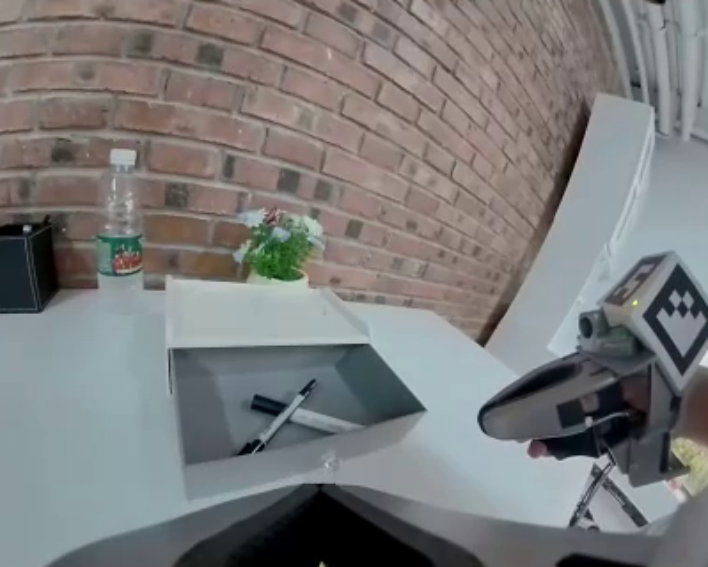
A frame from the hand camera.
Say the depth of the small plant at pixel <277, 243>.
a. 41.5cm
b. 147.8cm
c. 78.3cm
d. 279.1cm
a
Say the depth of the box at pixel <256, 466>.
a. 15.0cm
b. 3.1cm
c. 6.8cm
a
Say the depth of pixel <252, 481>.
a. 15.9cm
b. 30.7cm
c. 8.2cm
a
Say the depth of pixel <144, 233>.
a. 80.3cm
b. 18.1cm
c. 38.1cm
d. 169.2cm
c
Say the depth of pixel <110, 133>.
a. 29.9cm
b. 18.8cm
a
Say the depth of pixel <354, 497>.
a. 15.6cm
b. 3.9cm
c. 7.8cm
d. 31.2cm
c
